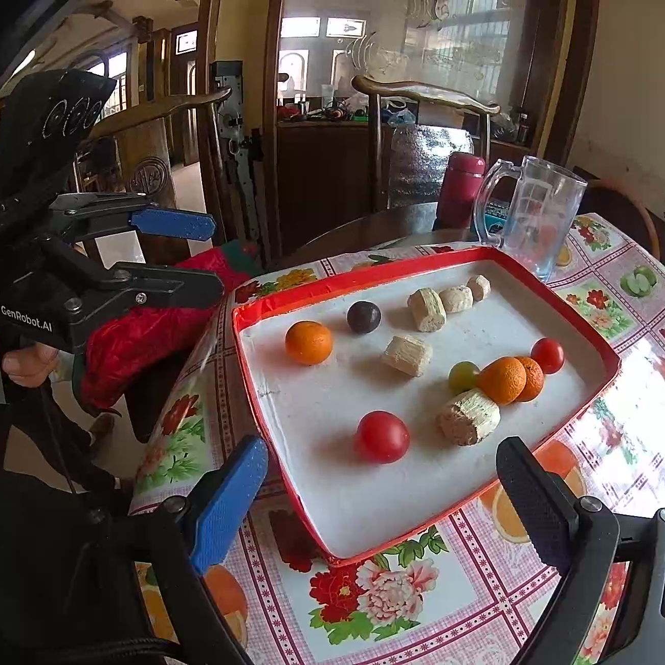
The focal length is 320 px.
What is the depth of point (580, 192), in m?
0.258
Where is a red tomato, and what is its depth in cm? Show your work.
Location: (381, 437)
Edge pixels: (357, 429), (408, 446)
Size in pixels = sqrt((408 - 357)^2 + (446 - 429)^2) = 54 px
Real size ≈ 3.2 cm
Distance = focal length * real size / size in pixels = 320 * 3.2 / 54 = 19.0 cm
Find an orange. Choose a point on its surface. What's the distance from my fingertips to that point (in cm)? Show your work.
Where the fingertips would meet: pixel (382, 438), depth ≈ 12.9 cm
Orange: pixel (308, 342), depth ≈ 21.8 cm
Ahead = object depth - fingertip depth = 21.8 - 12.9 = 8.9 cm
Right of the fingertips ≈ -5.1 cm
Down from the fingertips ≈ -4.2 cm
Total distance = sqrt(ahead^2 + right^2 + down^2) = sqrt(8.9^2 + (-5.1)^2 + (-4.2)^2) = 11.1 cm
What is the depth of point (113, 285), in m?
0.086
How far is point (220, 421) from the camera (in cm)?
19.8
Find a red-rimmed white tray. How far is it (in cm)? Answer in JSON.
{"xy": [359, 506], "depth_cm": 17.1}
